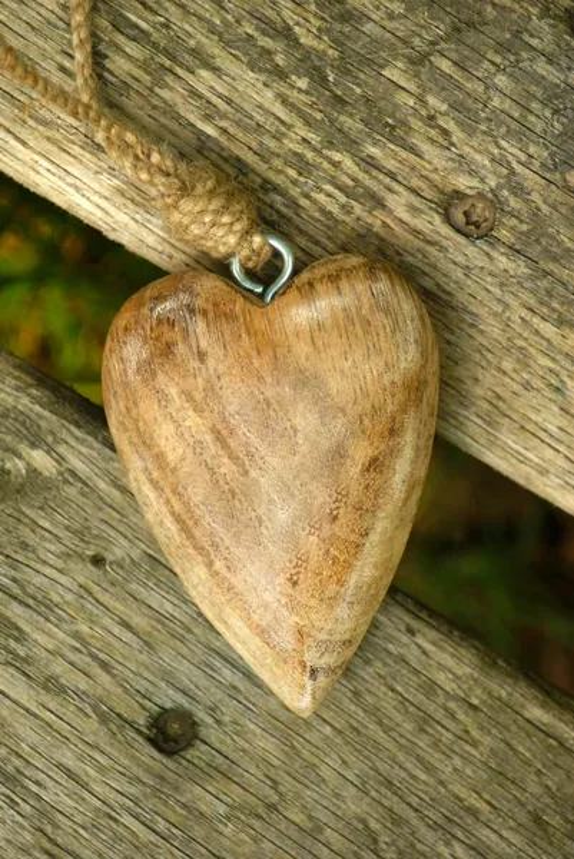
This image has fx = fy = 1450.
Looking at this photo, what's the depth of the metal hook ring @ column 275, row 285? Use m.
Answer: The distance from the camera to the metal hook ring @ column 275, row 285 is 0.26 m.
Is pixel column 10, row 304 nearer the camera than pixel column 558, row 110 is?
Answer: No.
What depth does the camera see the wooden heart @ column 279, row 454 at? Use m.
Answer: The camera's distance to the wooden heart @ column 279, row 454 comes out to 0.25 m.
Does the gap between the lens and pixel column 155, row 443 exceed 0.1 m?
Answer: Yes.
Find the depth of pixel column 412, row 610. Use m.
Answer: The camera depth at pixel column 412, row 610 is 0.30 m.
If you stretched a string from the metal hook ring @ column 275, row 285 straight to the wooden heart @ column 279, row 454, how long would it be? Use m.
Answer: From the metal hook ring @ column 275, row 285 to the wooden heart @ column 279, row 454 it is 0.03 m.
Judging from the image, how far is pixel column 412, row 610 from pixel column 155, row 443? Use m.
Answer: The estimated distance from pixel column 155, row 443 to pixel column 412, row 610 is 0.07 m.
